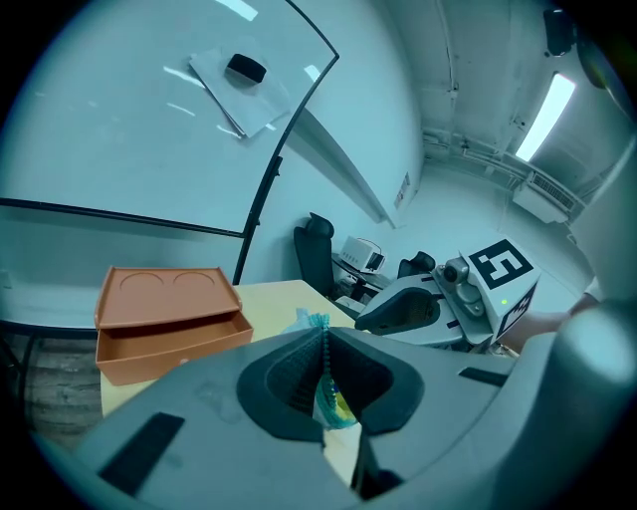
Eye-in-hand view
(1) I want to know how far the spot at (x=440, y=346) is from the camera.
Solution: 10.3 cm
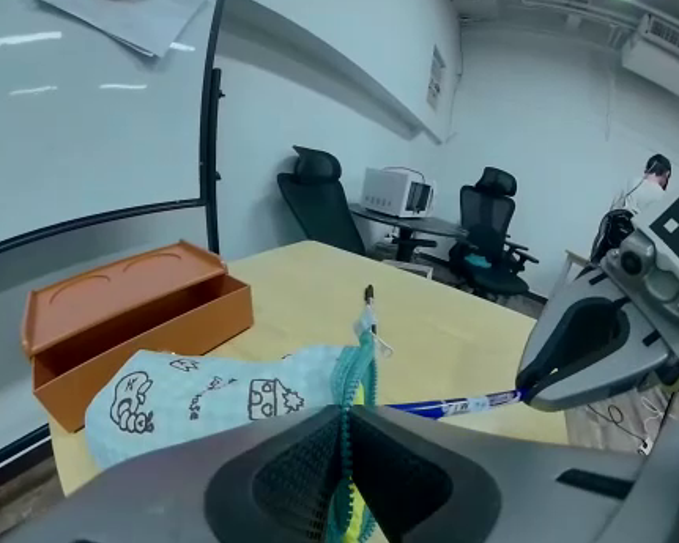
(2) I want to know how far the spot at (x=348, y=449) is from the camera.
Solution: 9.1 cm
